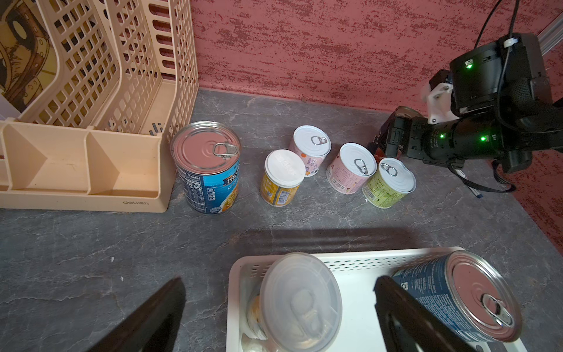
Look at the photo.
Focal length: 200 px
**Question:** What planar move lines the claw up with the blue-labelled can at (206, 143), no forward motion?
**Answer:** That's 9.7 cm left and 0.4 cm up.

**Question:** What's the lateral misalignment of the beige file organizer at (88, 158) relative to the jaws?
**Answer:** Probably 24.0 cm left.

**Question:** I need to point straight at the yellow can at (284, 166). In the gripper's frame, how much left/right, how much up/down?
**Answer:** It's 0.8 cm right and 4.2 cm down in the gripper's frame.

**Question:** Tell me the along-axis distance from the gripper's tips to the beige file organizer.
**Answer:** Close to 16.9 cm.

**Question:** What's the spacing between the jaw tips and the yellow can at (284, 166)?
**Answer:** I estimate 22.5 cm.

